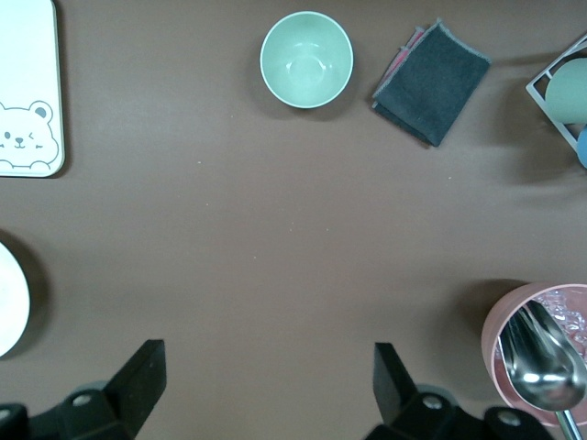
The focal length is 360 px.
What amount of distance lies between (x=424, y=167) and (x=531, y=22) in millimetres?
246

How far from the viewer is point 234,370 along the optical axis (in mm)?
570

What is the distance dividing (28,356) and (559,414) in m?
0.793

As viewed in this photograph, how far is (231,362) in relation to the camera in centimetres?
56.8

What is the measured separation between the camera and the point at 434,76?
1.605ft

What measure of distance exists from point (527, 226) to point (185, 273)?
52.5 cm

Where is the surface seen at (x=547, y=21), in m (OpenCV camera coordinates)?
(0.351, -0.279, 0.492)

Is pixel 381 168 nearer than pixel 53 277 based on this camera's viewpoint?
Yes

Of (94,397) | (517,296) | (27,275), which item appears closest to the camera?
(94,397)

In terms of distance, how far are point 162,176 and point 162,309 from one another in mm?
209

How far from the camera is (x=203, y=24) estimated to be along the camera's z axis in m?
0.504

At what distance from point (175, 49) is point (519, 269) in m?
0.608

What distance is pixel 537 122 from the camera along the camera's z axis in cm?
50.9

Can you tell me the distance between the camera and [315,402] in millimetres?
573

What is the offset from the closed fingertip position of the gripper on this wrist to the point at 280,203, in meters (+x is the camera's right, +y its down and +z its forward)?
(-0.013, -0.087, 0.370)

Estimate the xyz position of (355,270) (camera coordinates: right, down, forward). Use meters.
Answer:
(0.091, 0.076, 0.544)

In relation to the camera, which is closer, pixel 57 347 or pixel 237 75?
pixel 237 75

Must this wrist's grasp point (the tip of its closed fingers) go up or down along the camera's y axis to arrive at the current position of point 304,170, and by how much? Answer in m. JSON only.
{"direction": "up", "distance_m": 0.136}

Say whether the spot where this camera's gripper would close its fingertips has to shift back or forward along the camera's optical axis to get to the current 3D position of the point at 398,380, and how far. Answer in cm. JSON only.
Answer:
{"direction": "back", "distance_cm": 4.7}

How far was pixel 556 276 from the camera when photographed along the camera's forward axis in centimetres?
53.6

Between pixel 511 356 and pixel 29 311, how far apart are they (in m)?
0.733

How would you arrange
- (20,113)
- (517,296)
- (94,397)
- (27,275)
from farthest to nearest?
(27,275), (20,113), (517,296), (94,397)

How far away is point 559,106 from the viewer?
1.478 ft

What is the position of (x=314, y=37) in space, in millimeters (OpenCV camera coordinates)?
(25, -250, 479)

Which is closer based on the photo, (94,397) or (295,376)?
(94,397)

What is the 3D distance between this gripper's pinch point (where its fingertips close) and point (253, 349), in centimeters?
43.0

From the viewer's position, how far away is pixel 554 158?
515mm
